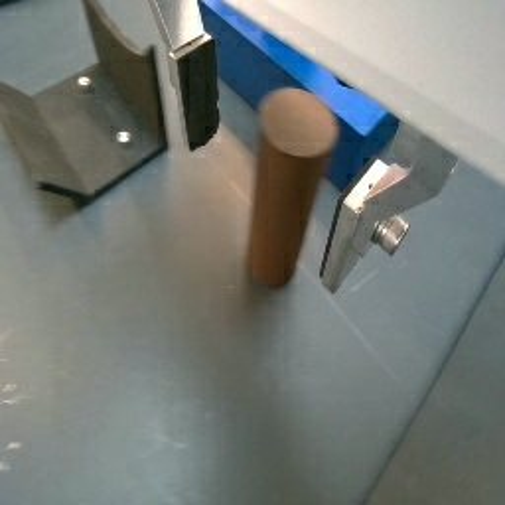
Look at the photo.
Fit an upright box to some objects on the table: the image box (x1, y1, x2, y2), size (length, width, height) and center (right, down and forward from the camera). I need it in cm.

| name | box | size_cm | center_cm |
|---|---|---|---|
| brown wooden cylinder | [249, 89, 339, 286] | [3.9, 3.8, 10.0] | [2.0, -2.2, 19.9] |

